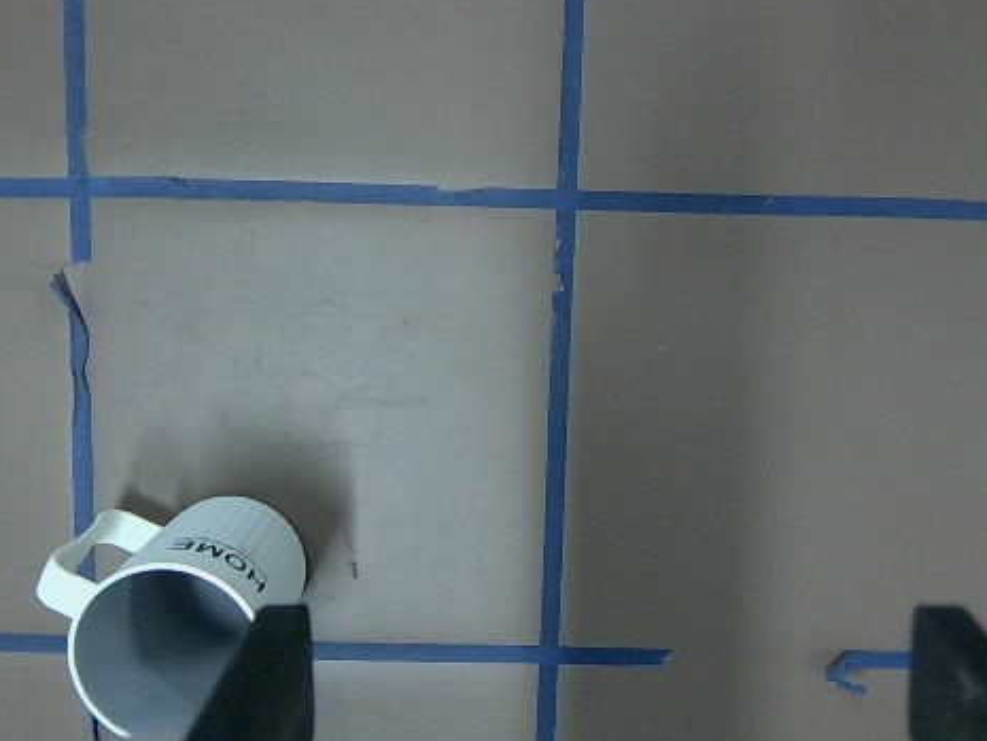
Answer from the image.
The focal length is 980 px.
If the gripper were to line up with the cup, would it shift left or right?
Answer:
From what I can see, left.
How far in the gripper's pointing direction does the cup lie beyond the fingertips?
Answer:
299mm or so.
